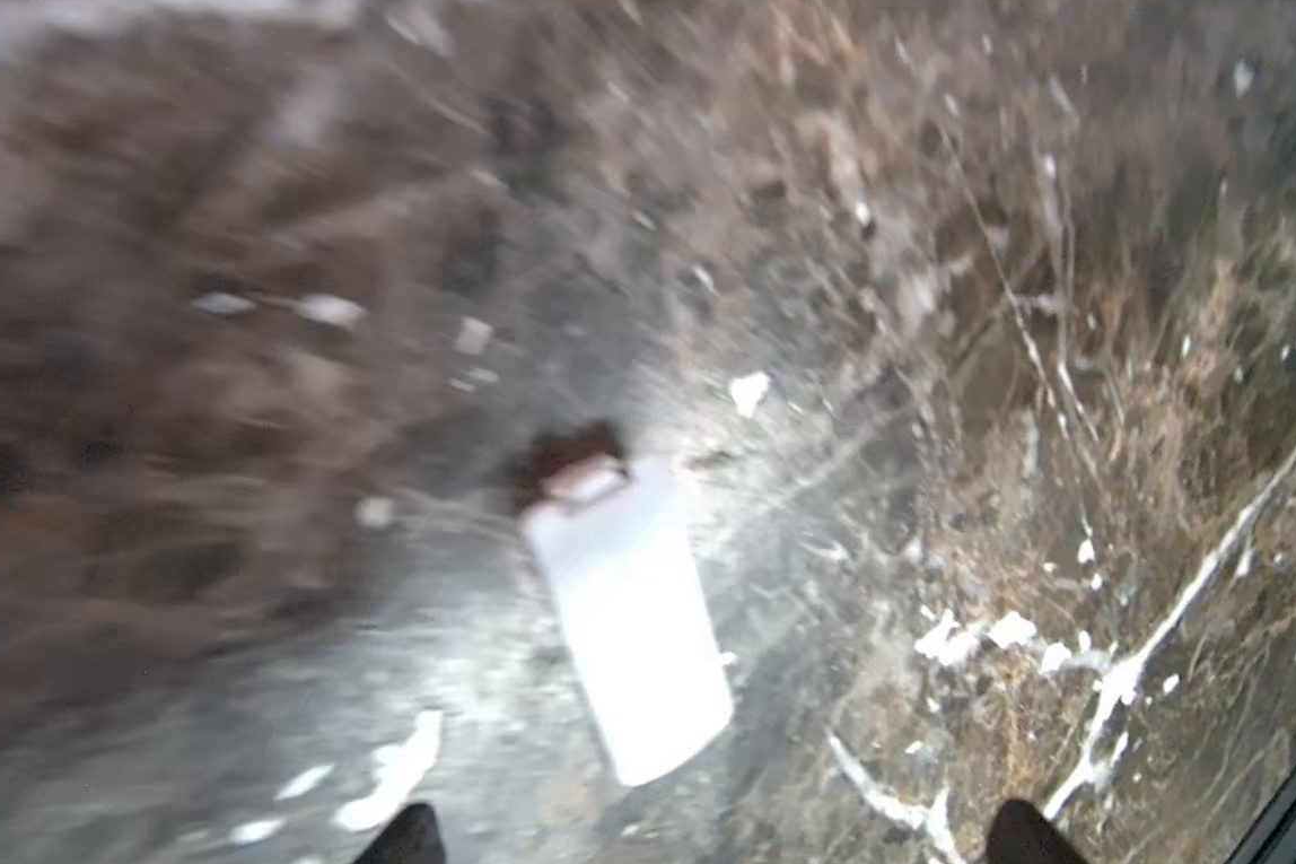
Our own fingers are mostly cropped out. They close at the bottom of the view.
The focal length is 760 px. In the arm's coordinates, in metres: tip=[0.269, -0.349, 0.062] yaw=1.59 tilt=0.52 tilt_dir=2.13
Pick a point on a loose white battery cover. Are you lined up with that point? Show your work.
Loose white battery cover: at (625, 621)
Spot straight below the gripper: (593, 677)
Error right in the picture ≈ 0.005 m
Error up in the picture ≈ 0.010 m
Picture right, in the arm's axes = (cos(yaw), sin(yaw)) = (cos(1.59), sin(1.59)) = (-0.019, 1.000)
Picture up, in the arm's axes = (-sin(yaw), cos(yaw)) = (-1.000, -0.019)
Move = error right * picture right + error up * picture up = 0.005 * (-0.019, 1.000) + 0.010 * (-1.000, -0.019) = (-0.010, 0.005) m
Target = tip + move = (0.269, -0.349) + (-0.010, 0.005) = (0.259, -0.344) m
Length of the move = sqrt((-0.010)^2 + 0.005^2) = 0.011 m
Lined up (within 0.02 m)? 0.011 < 0.02, so yes
